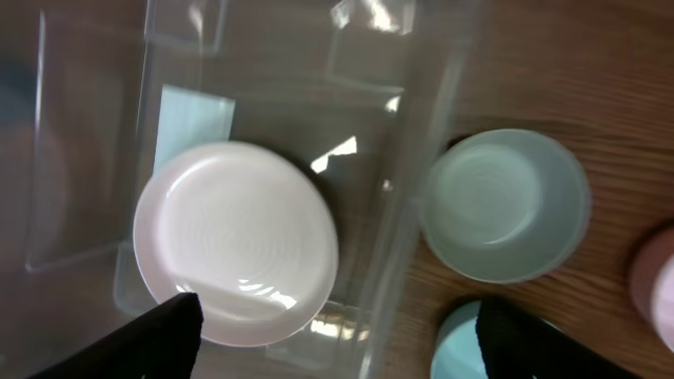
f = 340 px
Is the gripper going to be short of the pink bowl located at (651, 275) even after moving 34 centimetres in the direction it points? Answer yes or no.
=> No.
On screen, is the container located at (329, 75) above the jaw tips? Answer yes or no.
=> Yes.
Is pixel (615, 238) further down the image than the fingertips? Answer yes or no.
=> No.
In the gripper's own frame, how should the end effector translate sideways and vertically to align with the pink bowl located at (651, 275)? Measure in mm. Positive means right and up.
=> [269, -116]
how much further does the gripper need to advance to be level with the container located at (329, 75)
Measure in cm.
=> 24
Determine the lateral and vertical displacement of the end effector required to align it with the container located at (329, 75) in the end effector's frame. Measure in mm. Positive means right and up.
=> [-6, 37]
